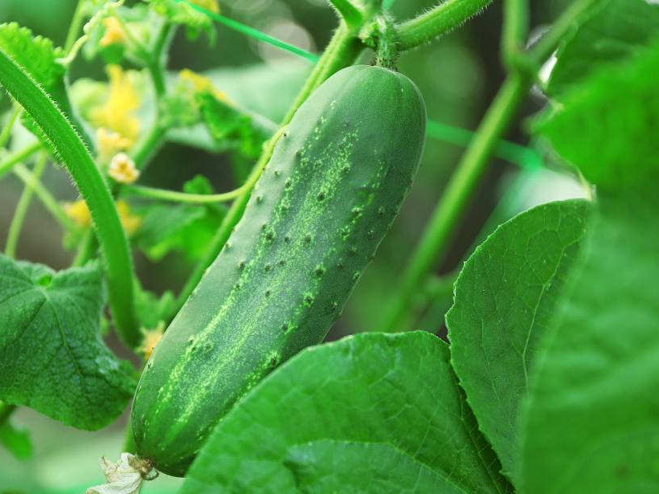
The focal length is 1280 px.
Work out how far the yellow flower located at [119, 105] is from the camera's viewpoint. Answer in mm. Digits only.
425

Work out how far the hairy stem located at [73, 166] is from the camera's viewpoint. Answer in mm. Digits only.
338

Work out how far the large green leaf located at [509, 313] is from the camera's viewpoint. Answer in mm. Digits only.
324

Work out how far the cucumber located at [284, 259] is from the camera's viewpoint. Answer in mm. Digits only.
325

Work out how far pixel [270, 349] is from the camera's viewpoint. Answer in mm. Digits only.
319

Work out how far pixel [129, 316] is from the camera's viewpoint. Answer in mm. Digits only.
385

